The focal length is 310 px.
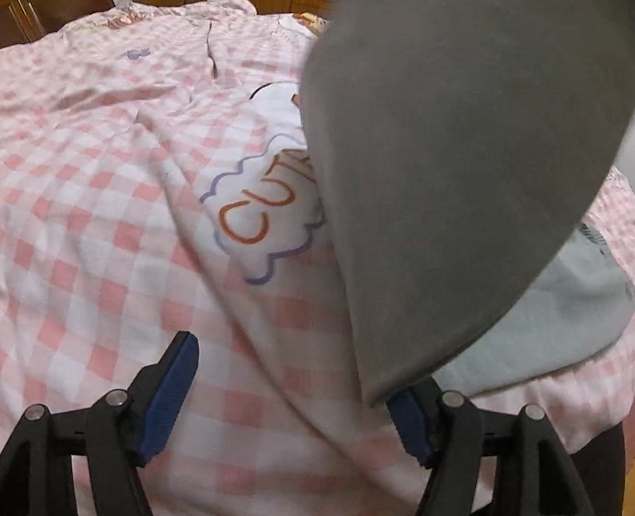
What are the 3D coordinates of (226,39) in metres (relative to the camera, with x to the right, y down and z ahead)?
(-0.154, -0.405, 0.437)

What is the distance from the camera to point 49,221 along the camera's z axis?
0.13 m

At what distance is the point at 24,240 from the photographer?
0.12 metres

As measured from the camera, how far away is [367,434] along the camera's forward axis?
0.387 ft

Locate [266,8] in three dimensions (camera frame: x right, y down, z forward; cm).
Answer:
(-29.7, -174.5, 157.2)

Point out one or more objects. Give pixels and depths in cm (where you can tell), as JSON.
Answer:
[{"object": "pants", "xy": [558, 326]}, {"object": "bed cover", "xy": [62, 217], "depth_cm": 13.3}]

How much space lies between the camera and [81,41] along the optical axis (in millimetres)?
359

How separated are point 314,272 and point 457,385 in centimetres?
9.7

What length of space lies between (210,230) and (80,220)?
0.274 feet

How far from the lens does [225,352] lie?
128 mm

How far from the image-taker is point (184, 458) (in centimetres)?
9.9

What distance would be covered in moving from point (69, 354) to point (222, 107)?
284 millimetres

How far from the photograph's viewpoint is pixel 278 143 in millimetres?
218

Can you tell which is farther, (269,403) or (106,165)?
(106,165)

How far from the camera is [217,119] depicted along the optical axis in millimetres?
251

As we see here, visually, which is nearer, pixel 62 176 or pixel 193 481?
pixel 193 481

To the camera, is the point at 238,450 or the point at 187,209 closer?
the point at 238,450

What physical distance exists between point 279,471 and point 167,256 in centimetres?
11.8
